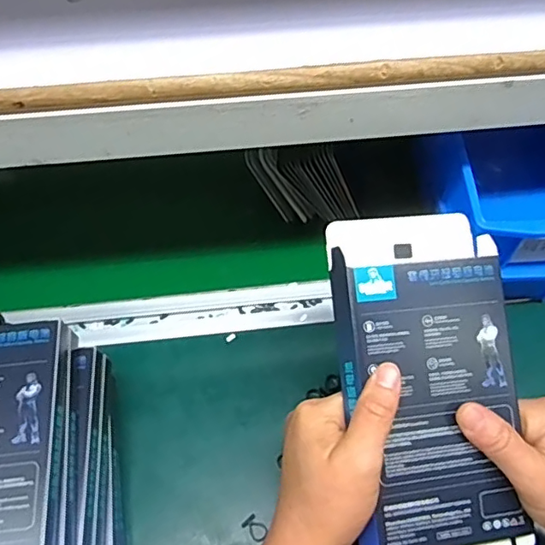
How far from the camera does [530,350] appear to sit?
483 millimetres

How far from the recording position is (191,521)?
40.3 cm

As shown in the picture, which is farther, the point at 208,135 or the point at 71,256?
the point at 71,256

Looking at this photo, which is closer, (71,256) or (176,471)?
(176,471)

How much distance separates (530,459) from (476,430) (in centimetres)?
3.2

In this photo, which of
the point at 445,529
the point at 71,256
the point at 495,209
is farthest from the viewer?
the point at 71,256

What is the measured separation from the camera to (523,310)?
1.605 feet

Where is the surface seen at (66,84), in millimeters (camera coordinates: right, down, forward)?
(-111, -102, 311)

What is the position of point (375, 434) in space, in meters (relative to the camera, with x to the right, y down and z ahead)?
(0.055, 0.086, 0.297)

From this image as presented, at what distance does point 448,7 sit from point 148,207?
14.96 inches

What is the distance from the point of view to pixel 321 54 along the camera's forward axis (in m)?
0.333

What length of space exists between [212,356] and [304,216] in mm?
157

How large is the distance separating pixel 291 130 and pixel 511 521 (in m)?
0.265

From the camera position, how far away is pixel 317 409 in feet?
1.067

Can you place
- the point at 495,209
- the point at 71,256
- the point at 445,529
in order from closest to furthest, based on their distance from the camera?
the point at 445,529 → the point at 495,209 → the point at 71,256

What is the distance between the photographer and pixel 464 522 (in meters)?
0.318

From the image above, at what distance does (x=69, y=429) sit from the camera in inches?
14.13

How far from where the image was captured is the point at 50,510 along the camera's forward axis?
32.0cm

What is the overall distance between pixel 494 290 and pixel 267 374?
20.0 cm

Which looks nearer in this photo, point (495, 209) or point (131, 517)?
point (131, 517)

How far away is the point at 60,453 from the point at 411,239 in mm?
250

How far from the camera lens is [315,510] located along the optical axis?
0.297m

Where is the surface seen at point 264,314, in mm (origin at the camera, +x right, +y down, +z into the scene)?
(-7, 37, 499)
